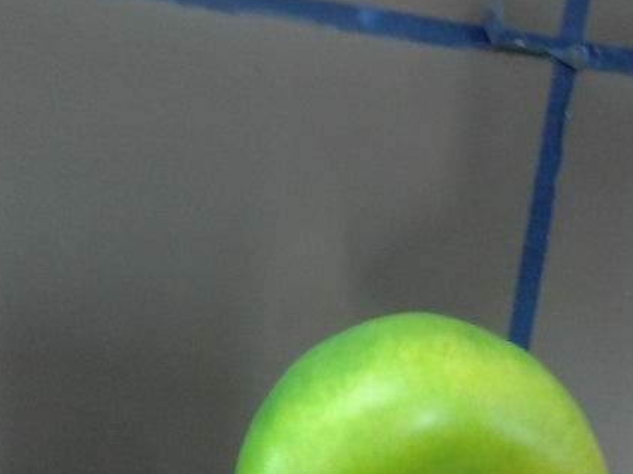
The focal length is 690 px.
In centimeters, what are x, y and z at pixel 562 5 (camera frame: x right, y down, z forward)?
(9.2, -8.7, 26.0)

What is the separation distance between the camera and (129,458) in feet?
0.820

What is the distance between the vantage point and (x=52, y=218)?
24.4cm

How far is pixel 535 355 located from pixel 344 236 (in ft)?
0.295

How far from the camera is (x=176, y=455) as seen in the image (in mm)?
252

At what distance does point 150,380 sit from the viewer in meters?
0.250

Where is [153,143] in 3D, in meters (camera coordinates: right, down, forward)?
(-0.056, -0.032, 0.247)

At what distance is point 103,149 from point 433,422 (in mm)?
168

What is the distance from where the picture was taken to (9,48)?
240mm

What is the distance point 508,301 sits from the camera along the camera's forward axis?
26.3cm

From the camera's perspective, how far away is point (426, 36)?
255mm

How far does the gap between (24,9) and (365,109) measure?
0.387ft

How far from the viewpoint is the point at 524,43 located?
0.259 meters

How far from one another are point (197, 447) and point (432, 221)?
120 millimetres

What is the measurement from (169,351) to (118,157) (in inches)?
2.76

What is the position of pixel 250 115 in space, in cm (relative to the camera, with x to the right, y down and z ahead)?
(-2.3, -4.3, 25.0)

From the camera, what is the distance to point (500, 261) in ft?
0.859

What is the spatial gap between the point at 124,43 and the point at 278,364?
0.124 meters
